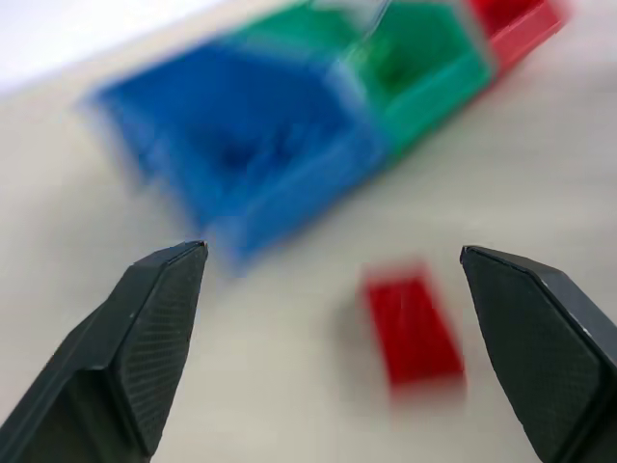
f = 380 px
How much further from the camera does the block at [412, 326] appear to be than the point at [169, 271]? [m] Answer: 0.091 m.
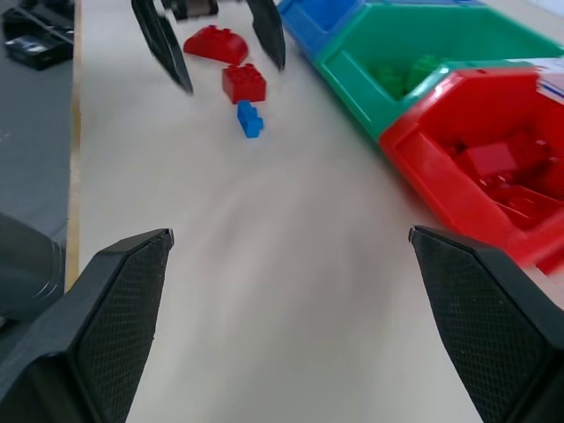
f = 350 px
How much further from the camera does the red oblong block at [216, 41] appear to be than the point at [140, 346]? [m] Answer: 0.269 m.
